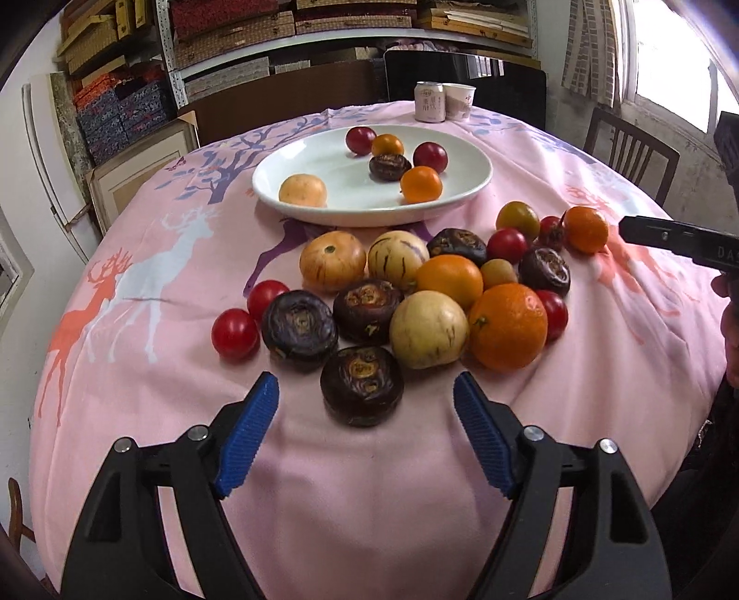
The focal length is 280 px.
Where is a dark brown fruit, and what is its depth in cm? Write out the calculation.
Pixel: (363, 384)
Endpoints: (320, 386), (403, 386)
Size in the image = 403 - 320 = 83 px
Real size ≈ 3.8 cm
Depth = focal length × real size / size in the image = 280 × 3.8 / 83 = 12.8 cm
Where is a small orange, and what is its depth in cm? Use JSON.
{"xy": [506, 319], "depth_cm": 11.9}
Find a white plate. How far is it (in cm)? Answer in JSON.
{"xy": [360, 201], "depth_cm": 25.9}
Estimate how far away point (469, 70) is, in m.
1.923
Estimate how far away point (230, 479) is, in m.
0.062
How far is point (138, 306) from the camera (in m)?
0.193
